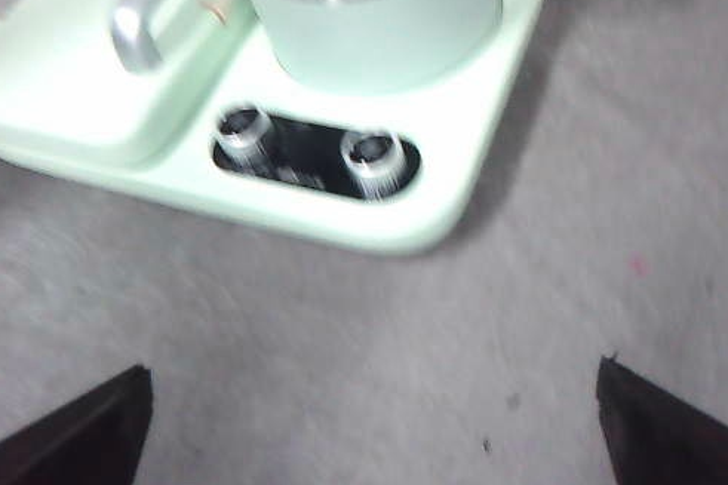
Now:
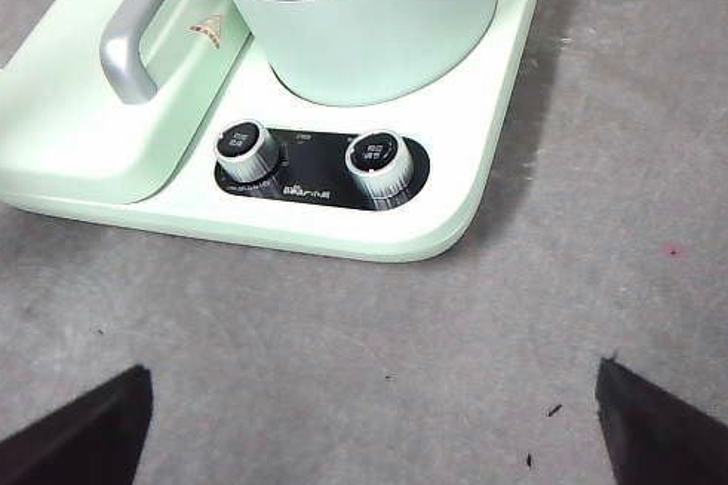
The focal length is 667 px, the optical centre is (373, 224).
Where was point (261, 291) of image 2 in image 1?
[245, 266]
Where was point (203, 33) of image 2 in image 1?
[212, 11]
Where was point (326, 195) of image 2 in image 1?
[318, 183]
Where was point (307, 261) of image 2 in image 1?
[292, 241]
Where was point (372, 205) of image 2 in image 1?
[364, 199]
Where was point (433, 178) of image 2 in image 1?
[424, 179]
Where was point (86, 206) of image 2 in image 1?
[79, 166]
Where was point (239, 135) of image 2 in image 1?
[239, 116]
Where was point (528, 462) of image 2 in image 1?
[485, 446]
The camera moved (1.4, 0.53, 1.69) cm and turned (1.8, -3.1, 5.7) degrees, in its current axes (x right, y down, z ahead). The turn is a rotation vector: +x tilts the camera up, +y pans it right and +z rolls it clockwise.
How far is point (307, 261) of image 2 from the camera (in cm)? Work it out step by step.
Same point in image 1: (292, 241)
Lens distortion: small
Corrected for the turn = (292, 241) rotated by (-1.8, 3.1, -5.7) degrees = (331, 268)
Shift in x = 331 - 307 = 24 px
Pixels from centre = 331 - 373 = -42 px
Depth = (focal length * move right - pixels from centre * move ahead) / shift = (667 * 1.4 - (-42) * 1.69) / 24 = (933.8 - (-70.98)) / 24 = 1004.78 / 24 = 41.9 cm
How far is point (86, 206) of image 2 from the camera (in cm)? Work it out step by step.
Same point in image 1: (79, 166)
Lens distortion: small
Corrected for the turn = (79, 166) rotated by (-1.8, 3.1, -5.7) degrees = (118, 215)
Shift in x = 118 - 86 = 32 px
Pixels from centre = 118 - 373 = -255 px
Depth = (focal length * move right - pixels from centre * move ahead) / shift = (667 * 1.4 - (-255) * 1.69) / 32 = (933.8 - (-430.95)) / 32 = 1364.75 / 32 = 42.6 cm
